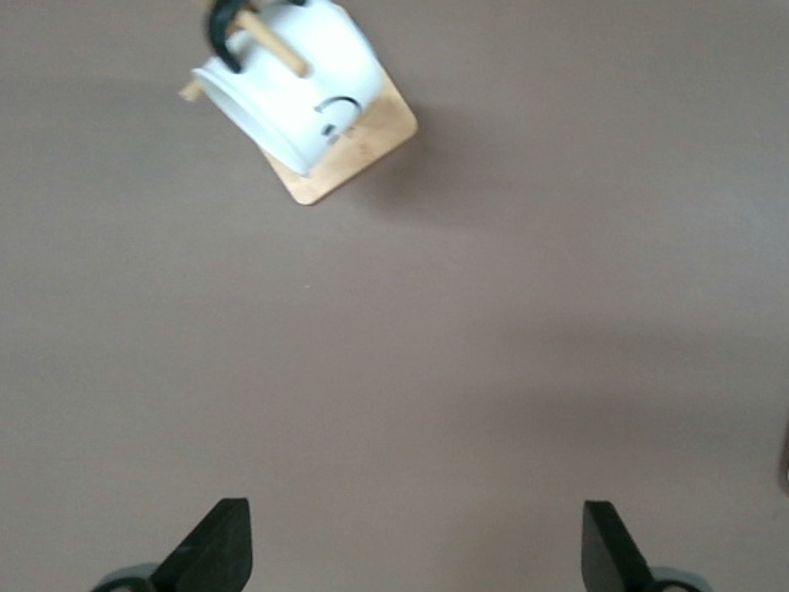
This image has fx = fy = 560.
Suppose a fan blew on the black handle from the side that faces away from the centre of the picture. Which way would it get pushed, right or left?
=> right
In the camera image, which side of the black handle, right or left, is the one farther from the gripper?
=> left
